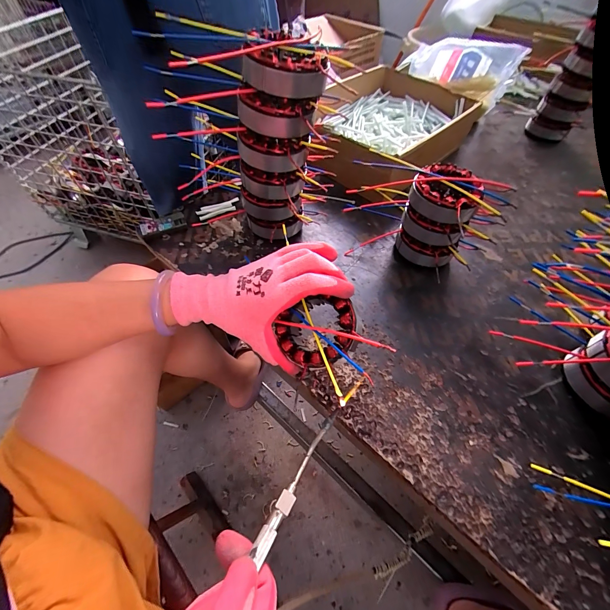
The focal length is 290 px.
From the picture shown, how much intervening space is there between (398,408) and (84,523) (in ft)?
1.155

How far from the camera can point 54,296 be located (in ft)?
0.922

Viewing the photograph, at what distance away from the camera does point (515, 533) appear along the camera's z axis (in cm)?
25.9

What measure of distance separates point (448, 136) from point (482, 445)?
512 mm

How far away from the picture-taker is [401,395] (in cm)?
32.8

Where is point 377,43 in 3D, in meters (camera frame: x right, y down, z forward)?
(0.328, -1.191, 1.323)

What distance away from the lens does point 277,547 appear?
2.214 feet

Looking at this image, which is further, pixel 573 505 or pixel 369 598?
pixel 369 598

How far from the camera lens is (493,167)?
24.05 inches

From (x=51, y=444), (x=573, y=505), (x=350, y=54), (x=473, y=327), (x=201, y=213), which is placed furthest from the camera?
(x=350, y=54)

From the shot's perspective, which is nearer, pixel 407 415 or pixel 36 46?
pixel 407 415

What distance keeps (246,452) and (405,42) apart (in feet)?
6.345

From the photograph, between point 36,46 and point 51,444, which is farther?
point 36,46

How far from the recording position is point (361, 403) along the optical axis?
1.051ft

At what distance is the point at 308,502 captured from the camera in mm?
726

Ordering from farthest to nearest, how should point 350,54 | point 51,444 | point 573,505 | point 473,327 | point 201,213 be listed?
point 350,54 → point 201,213 → point 473,327 → point 51,444 → point 573,505

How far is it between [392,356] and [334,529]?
1.937 feet

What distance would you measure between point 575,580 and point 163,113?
712 millimetres

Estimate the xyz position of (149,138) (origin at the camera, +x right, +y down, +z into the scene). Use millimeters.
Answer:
(-296, -316, 553)

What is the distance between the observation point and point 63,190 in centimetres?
103.5

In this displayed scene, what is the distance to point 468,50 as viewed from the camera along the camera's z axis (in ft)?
1.989

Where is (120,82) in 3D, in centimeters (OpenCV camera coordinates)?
(-32.0, -38.5, 50.4)

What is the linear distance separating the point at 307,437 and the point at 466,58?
90.2 centimetres
